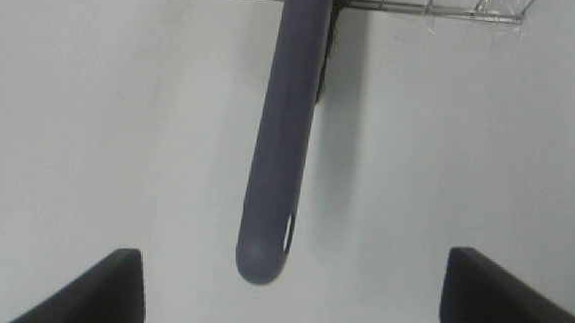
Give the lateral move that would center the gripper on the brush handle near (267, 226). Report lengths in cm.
left by 1.1 cm

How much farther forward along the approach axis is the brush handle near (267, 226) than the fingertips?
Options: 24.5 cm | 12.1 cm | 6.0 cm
12.1 cm

